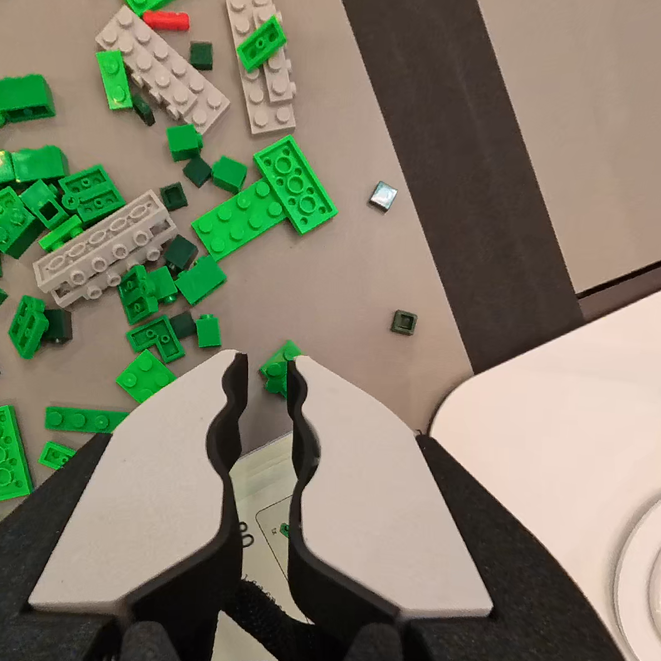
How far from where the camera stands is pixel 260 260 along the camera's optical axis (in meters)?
0.168

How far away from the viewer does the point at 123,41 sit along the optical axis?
0.157 m

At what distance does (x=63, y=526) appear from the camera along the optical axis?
2.53 inches

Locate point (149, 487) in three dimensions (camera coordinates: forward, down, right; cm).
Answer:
(7.4, 2.9, -3.3)

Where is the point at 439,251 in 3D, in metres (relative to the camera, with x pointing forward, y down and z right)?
(0.182, -0.027, 0.039)

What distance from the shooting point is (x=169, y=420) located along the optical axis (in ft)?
0.301

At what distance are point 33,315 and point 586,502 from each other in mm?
211

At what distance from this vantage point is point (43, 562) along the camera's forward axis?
5.8cm

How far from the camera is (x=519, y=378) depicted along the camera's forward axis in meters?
0.179

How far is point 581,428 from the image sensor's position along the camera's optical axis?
0.182 m

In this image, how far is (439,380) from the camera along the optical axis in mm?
177

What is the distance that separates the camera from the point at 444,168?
0.608ft

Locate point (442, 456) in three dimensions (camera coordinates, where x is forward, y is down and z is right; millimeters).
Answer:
(91, 26, 22)
